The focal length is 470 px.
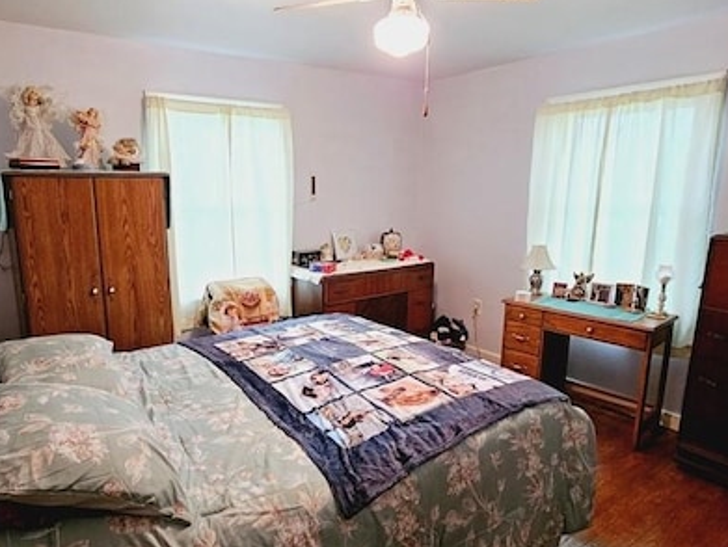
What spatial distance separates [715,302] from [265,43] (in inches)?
120

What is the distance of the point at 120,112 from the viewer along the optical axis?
2952 mm

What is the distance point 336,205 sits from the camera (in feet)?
13.7

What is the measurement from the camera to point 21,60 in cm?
259

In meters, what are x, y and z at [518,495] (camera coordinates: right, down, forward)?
(0.55, 0.81, 1.75)

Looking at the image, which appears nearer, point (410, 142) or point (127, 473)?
point (127, 473)

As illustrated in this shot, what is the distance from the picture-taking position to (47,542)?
1.03m

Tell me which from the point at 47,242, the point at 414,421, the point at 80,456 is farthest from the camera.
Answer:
the point at 47,242

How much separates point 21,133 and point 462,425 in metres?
2.61

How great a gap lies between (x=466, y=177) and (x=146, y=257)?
9.31 ft

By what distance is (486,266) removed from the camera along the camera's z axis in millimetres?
4244

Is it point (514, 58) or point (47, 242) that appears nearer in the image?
point (47, 242)

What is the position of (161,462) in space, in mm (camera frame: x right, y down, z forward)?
(-570, 527, 1251)

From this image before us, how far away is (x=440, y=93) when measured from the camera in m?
4.44

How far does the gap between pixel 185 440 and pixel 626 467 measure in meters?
2.50

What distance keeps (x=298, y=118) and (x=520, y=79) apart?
1749 millimetres

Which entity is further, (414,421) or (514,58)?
(514,58)

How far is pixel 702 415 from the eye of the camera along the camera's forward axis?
2742 millimetres

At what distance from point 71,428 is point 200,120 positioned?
8.37ft

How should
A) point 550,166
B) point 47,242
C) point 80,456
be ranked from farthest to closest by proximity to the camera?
point 550,166 → point 47,242 → point 80,456

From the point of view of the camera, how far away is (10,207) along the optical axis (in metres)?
2.21

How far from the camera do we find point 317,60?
3656 mm

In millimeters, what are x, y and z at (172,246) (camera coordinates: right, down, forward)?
(-1359, -187, 3203)
